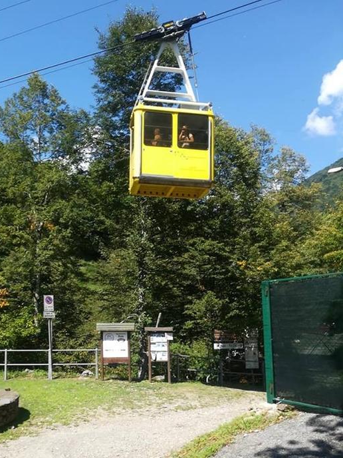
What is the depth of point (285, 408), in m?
7.641
